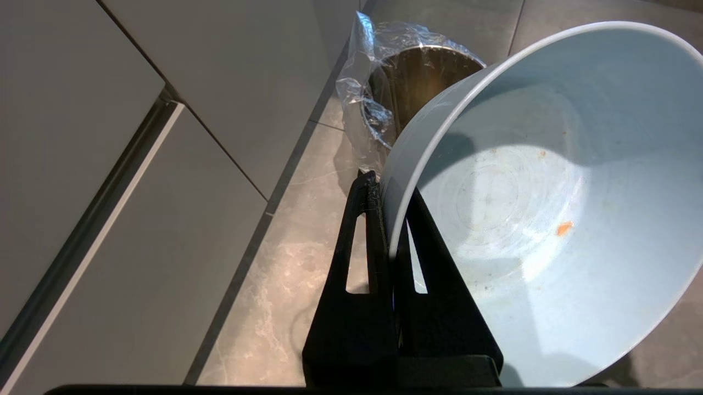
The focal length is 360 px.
For this image, determine the depth of pixel 163,101.
356 millimeters
Are the camera and pixel 254,27 more than 1100 millimeters apart? Answer yes or no.
no
Tell me the distance from the camera to pixel 299,288.
709 millimeters
Given pixel 143,192 and pixel 72,192, return the one closer to the camera.
pixel 72,192
